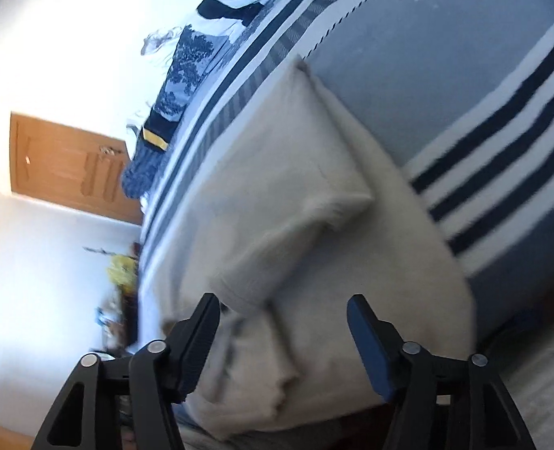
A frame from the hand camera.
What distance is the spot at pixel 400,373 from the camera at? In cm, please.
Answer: ~6.2 centimeters
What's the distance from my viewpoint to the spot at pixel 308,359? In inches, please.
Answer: ~6.8 inches
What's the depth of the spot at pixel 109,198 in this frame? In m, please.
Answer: ~2.229 meters
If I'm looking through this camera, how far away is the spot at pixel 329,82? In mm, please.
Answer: ~237 millimeters
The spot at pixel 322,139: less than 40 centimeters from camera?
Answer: Yes
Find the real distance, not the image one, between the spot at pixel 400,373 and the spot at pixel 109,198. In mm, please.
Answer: ~2868 millimeters
